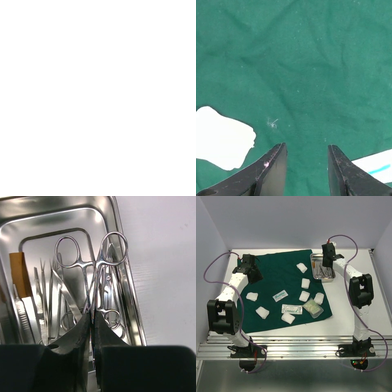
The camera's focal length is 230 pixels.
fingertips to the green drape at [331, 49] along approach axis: 139 mm
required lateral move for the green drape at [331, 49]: Right
